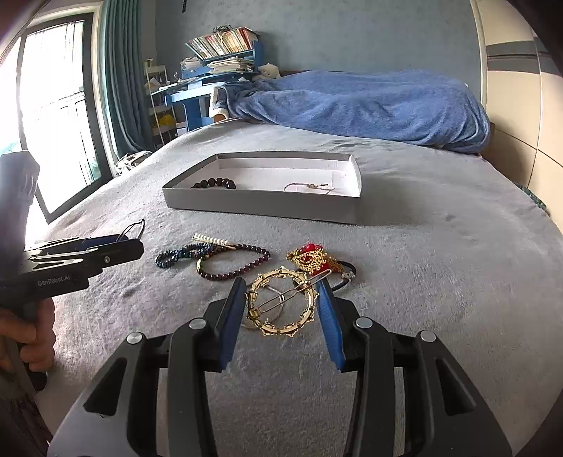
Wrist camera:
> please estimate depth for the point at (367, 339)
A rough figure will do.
about 6 cm
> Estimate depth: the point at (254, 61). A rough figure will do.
about 129 cm
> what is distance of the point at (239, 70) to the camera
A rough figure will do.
about 107 cm
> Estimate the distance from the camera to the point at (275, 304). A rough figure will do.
about 17 cm
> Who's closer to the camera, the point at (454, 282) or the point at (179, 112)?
the point at (454, 282)
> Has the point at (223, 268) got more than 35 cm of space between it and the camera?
no
